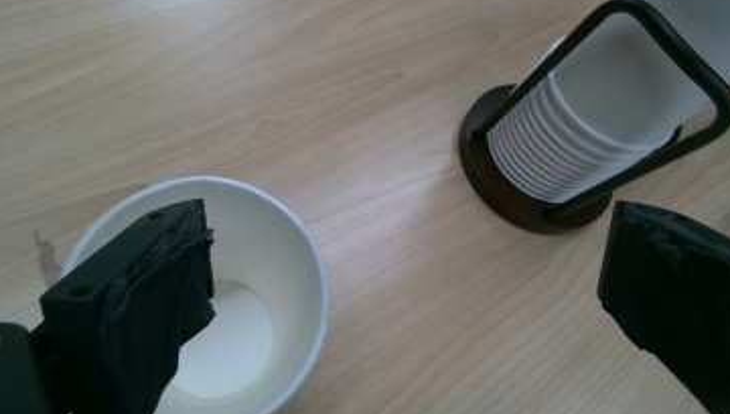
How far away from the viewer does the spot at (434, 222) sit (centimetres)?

roughly 26 cm

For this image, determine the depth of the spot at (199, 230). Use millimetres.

roughly 91 mm

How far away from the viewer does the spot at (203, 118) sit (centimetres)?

roughly 25 cm

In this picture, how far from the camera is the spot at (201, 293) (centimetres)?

roughly 9 cm

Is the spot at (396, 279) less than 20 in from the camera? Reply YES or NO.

YES

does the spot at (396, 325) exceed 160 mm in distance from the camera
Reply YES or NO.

YES

